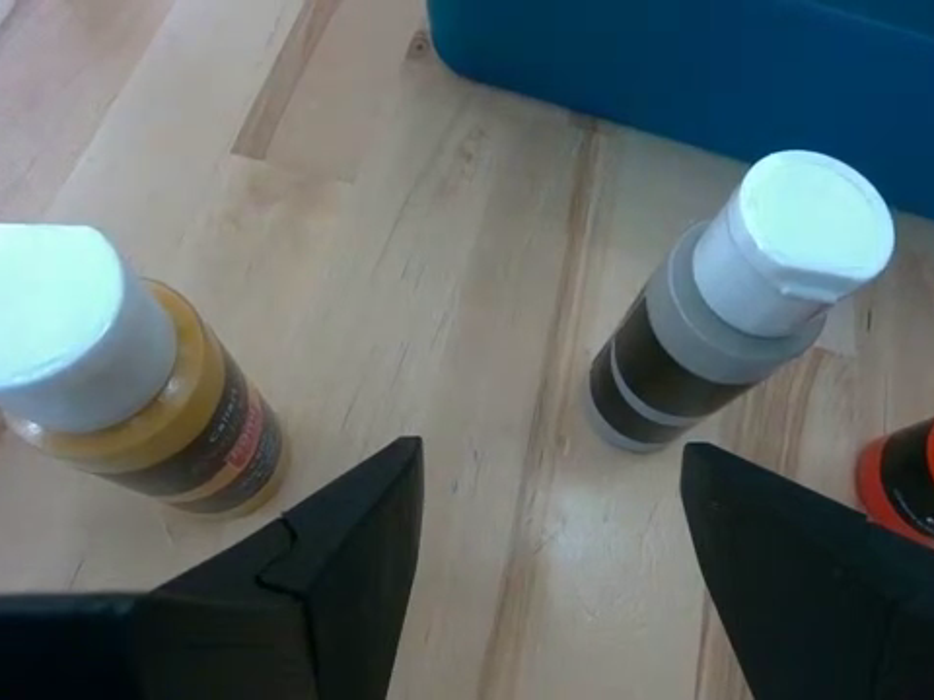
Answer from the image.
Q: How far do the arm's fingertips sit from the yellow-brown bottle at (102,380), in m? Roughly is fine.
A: roughly 0.07 m
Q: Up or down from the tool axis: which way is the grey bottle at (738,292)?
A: You'd move up.
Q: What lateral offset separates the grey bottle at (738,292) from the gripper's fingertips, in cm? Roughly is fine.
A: 3 cm to the right or so.
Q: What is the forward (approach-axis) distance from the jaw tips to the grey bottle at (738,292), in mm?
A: About 8 mm.
